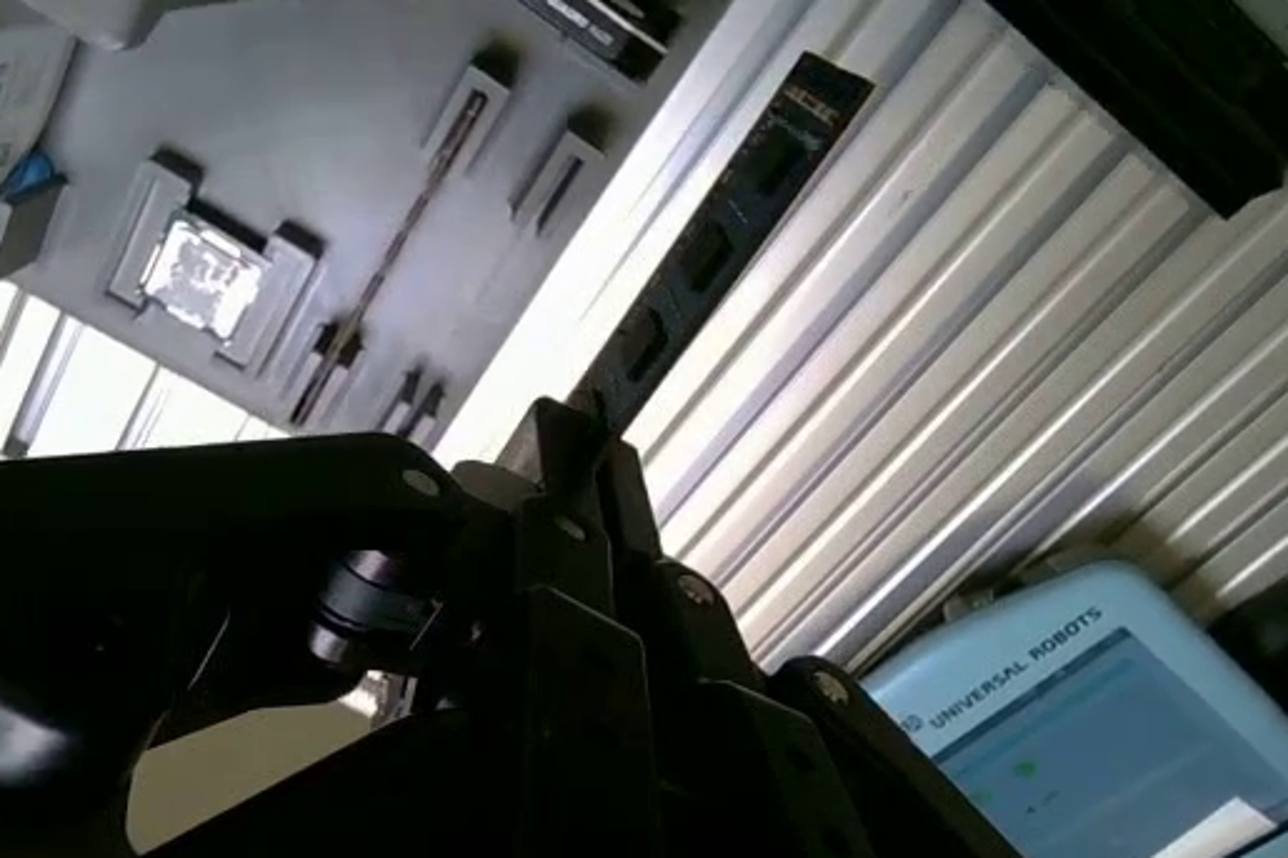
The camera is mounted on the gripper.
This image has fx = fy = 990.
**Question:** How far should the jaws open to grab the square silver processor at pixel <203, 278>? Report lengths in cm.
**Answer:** 3.6 centimeters.

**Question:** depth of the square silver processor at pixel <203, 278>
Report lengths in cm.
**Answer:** 34.6 centimeters.

